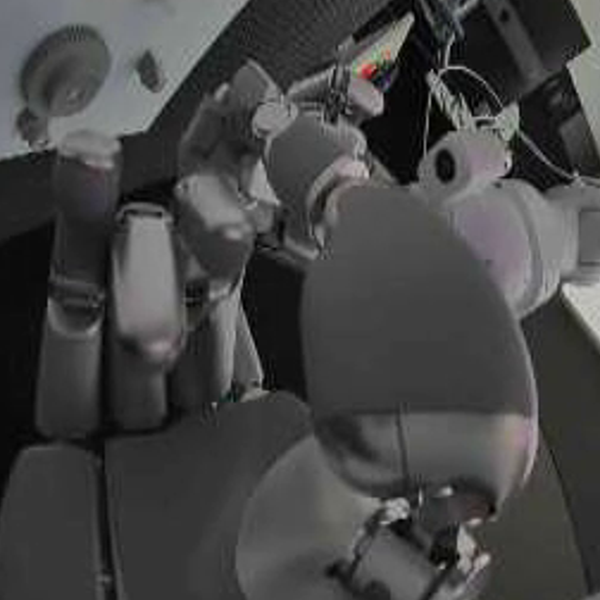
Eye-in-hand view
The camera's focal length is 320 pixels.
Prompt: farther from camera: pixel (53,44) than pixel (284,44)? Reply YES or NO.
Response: NO

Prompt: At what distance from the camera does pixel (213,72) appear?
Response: 31.1 centimetres

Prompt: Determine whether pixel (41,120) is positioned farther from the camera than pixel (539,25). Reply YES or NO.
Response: NO

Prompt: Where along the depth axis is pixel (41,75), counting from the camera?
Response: 12.1 centimetres

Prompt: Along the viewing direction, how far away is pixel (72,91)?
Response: 14.3 centimetres

